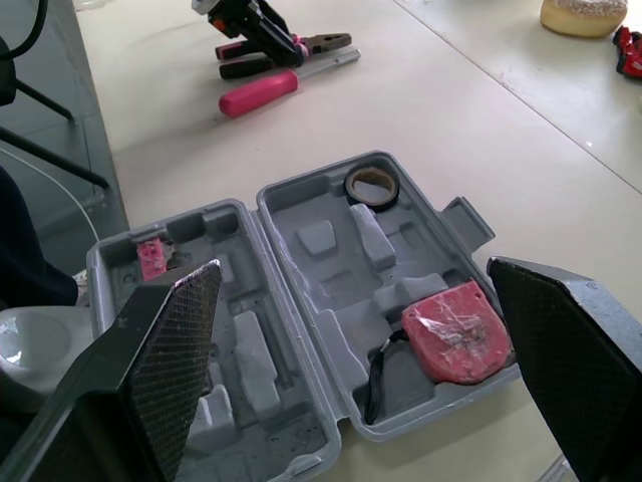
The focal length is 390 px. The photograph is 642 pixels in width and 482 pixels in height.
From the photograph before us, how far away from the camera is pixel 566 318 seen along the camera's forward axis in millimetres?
69

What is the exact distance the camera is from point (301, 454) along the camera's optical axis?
0.682ft

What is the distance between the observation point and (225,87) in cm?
42.1

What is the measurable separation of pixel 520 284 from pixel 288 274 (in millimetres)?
194

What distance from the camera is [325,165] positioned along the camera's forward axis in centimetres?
34.8

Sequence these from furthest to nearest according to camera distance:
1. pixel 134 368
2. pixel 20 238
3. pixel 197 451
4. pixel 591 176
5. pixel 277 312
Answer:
pixel 20 238 > pixel 591 176 > pixel 277 312 > pixel 197 451 > pixel 134 368

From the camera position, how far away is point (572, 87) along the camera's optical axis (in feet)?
1.329

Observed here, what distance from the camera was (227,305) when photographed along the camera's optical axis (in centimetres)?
26.7

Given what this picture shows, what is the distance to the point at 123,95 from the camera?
0.421 meters

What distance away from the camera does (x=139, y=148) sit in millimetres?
373

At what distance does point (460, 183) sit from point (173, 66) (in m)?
0.345

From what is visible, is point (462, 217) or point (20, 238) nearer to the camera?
point (462, 217)

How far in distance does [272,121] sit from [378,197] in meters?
0.143

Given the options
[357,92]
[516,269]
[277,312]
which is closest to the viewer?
[516,269]

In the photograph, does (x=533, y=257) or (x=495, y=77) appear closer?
(x=533, y=257)

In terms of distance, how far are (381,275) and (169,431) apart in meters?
0.220

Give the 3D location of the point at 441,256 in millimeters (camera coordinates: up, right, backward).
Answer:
(-9, 86, -282)

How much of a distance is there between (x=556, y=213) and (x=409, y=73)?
0.217 meters

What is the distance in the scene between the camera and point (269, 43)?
0.398m

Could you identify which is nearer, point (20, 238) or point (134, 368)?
point (134, 368)

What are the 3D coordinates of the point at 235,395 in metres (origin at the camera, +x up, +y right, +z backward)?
(-0.088, -0.050, -0.230)

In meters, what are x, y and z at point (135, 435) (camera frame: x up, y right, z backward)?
(-0.029, -0.028, -0.059)

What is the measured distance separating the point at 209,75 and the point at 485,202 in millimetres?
320
